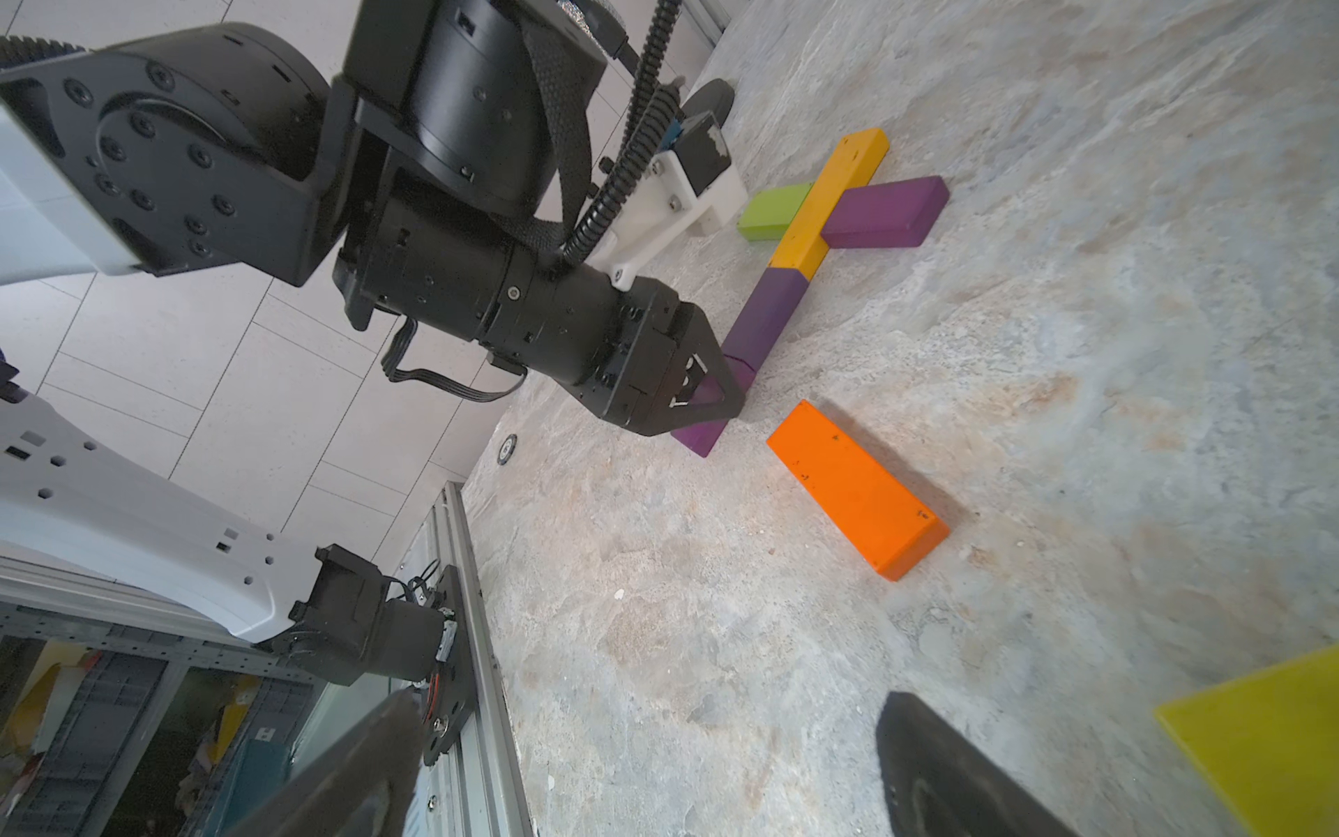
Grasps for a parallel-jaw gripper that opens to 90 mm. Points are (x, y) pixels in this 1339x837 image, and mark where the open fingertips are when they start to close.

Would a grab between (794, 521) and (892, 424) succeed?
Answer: Yes

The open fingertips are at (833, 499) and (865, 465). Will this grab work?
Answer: No

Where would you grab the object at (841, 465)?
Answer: [[809, 524], [891, 437]]

